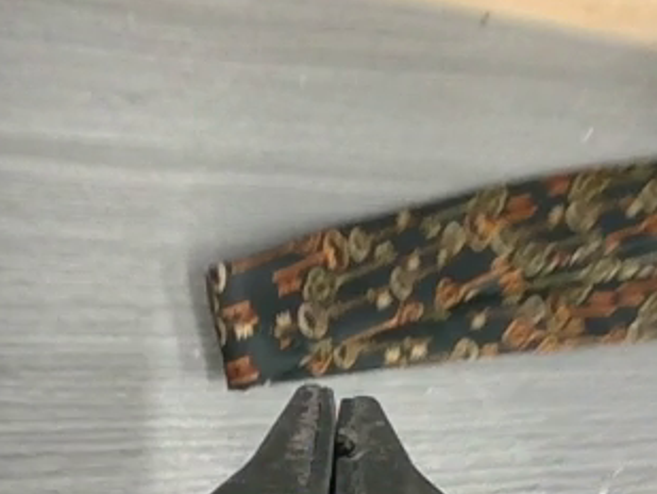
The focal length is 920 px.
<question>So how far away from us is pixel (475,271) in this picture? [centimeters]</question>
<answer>~31cm</answer>
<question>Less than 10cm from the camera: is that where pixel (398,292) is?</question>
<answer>No</answer>
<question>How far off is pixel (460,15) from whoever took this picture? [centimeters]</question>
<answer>~33cm</answer>
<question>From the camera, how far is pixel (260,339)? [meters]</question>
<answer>~0.28m</answer>
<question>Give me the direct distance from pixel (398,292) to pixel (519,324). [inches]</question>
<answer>~2in</answer>
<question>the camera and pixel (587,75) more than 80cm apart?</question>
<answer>No</answer>
